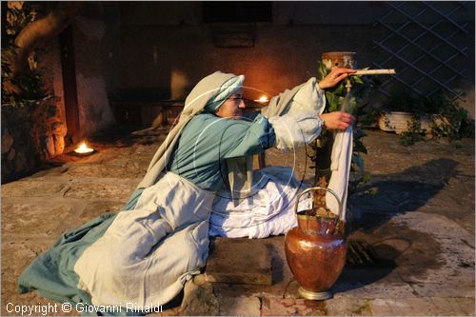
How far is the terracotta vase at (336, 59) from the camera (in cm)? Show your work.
Edges: (321, 60), (355, 59)
Actual size ≈ 22.4 cm
Size in the image = √((355 - 321)² + (60 - 59)²) = 34 px
Focal length ≈ 460 px
Depth = focal length · actual size / size in the image = 460 · 22.4 / 34 = 303.1 cm
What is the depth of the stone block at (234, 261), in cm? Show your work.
Edges: (207, 260), (272, 263)
Actual size ≈ 37.2 cm
Size in the image = √((272 - 207)² + (263 - 260)²) = 65 px
Depth = focal length · actual size / size in the image = 460 · 37.2 / 65 = 263.3 cm
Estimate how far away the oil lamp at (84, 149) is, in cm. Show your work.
Edges: (79, 144), (91, 153)
Actual size ≈ 20.9 cm
Size in the image = √((91 - 79)² + (153 - 144)²) = 15 px
Depth = focal length · actual size / size in the image = 460 · 20.9 / 15 = 640.9 cm
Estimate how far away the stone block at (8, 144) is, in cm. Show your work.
Edges: (7, 133), (6, 152)
Actual size ≈ 20.4 cm
Size in the image = √((7 - 6)² + (152 - 133)²) = 19 px
Depth = focal length · actual size / size in the image = 460 · 20.4 / 19 = 493.9 cm
